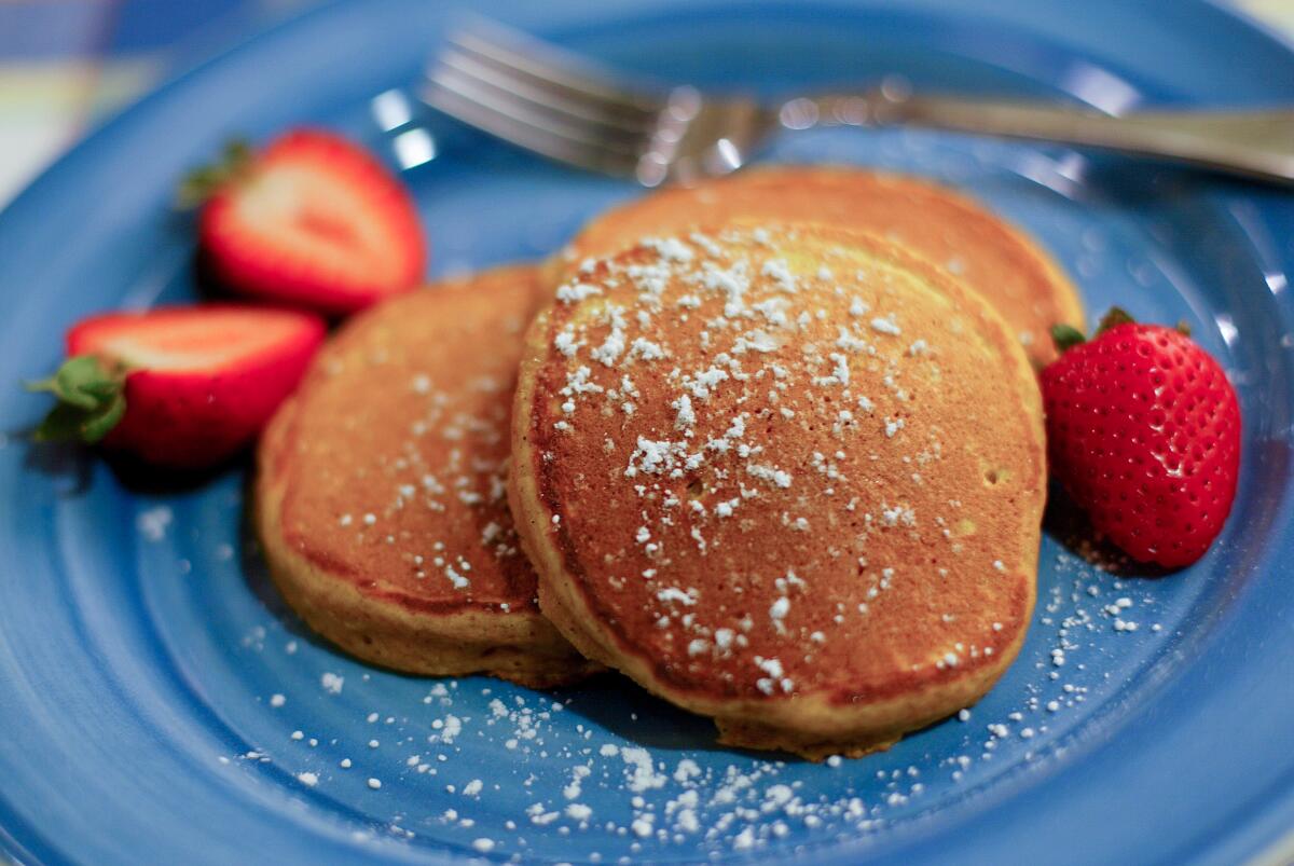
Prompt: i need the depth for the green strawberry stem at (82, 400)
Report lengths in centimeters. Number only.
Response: 28

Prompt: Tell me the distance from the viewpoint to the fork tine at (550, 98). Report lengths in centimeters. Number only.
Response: 35

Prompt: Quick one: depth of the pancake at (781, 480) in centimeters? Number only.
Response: 25

